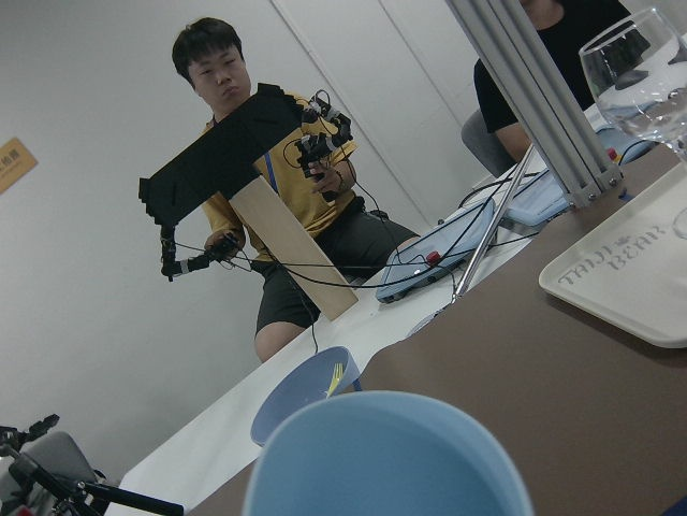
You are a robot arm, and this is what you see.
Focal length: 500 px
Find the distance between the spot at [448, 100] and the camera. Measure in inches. 99.3 inches.
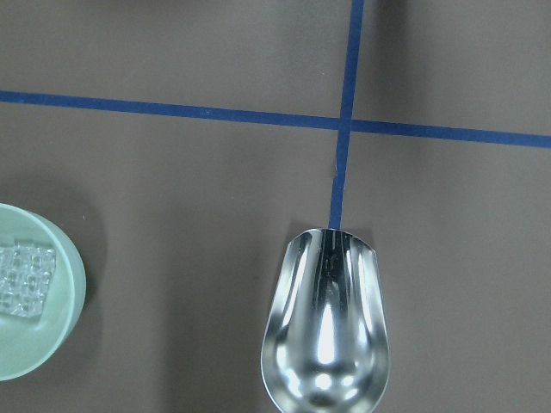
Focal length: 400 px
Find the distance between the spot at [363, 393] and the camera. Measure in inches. 12.1 inches.
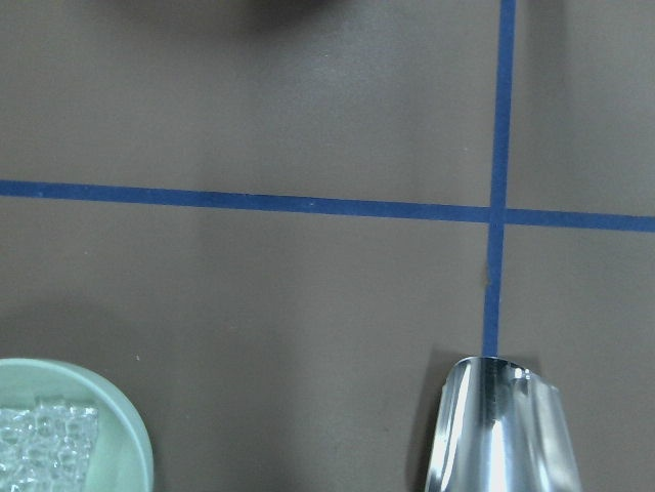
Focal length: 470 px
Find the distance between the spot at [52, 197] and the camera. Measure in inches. 11.7 inches.
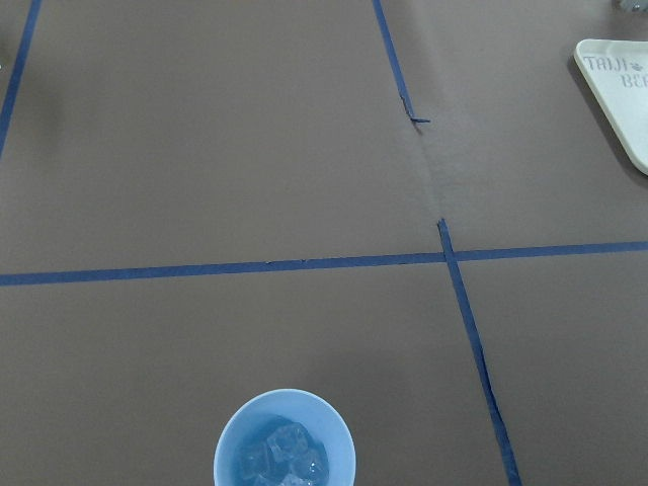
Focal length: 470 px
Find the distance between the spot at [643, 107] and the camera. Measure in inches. 22.5 inches.
